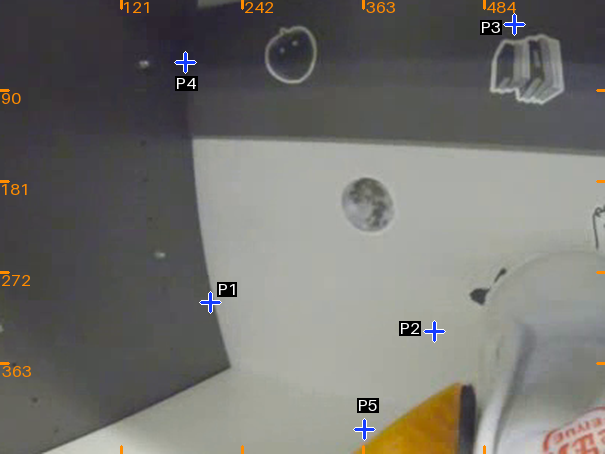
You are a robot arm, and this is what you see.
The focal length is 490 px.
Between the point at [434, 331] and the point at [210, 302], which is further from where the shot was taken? The point at [210, 302], I'd say.
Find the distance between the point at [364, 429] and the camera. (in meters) It's about 0.355m away.
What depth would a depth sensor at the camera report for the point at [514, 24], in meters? Roughly 0.242m from the viewpoint.
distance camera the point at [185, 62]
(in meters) I'd say 0.374m.
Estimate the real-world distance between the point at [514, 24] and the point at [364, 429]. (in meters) Estimated: 0.358m.
